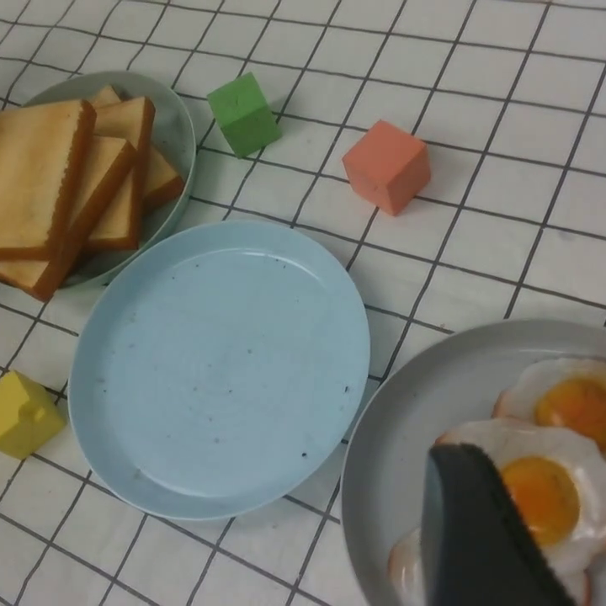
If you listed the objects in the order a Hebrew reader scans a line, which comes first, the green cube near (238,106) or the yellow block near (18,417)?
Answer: the green cube
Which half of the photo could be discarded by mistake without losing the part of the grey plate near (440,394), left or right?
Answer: left
